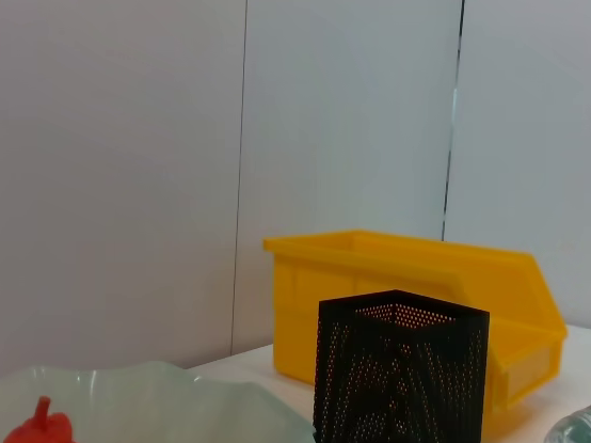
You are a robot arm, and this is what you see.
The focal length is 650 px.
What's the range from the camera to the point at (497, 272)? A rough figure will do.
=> Around 0.55 m.
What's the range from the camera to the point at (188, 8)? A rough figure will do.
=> Around 0.55 m.
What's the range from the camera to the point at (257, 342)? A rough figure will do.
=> Around 0.65 m.
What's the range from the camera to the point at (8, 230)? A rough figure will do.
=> Around 0.45 m.
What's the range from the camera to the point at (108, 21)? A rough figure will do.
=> Around 0.49 m.
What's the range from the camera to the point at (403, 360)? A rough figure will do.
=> Around 0.33 m.
